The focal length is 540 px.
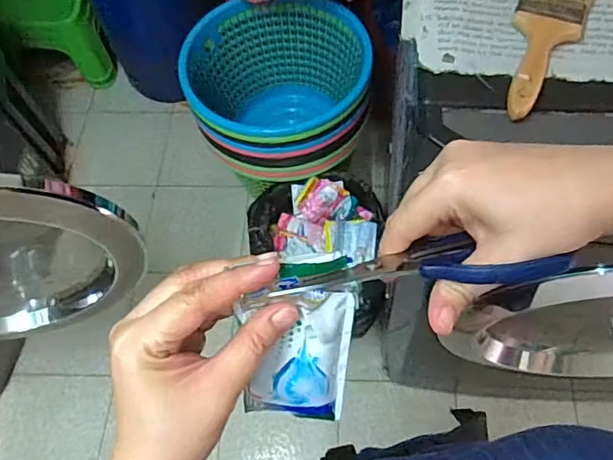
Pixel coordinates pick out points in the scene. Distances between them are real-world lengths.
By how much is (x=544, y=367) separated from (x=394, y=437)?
52.5 cm

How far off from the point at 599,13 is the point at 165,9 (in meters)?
1.26

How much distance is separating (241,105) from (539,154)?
1325 mm

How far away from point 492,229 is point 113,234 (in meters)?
0.88

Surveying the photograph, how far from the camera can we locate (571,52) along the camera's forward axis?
0.55m

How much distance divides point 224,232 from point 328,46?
0.66 m

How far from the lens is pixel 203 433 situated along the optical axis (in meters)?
0.29

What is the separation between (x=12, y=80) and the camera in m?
1.54

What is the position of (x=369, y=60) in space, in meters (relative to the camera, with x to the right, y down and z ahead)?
(0.151, -0.398, 1.241)

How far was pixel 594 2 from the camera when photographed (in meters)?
0.58

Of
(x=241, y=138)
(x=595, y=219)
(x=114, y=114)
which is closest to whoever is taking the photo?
(x=595, y=219)

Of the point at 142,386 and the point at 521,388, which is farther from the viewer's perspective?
the point at 521,388

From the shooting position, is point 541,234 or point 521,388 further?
point 521,388

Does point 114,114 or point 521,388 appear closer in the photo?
point 521,388

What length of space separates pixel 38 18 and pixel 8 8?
0.288ft

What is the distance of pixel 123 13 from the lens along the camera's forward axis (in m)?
1.58

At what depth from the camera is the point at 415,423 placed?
139.1cm

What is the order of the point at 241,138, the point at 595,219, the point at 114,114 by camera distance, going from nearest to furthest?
the point at 595,219 < the point at 241,138 < the point at 114,114

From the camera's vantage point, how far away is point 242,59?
1.46 metres

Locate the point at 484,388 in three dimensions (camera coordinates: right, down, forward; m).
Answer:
(0.460, 0.402, 1.363)

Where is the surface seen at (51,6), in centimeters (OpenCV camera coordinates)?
(-81.0, -72.0, 175.9)

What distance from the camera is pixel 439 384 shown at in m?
1.39

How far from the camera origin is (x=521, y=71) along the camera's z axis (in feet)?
1.72
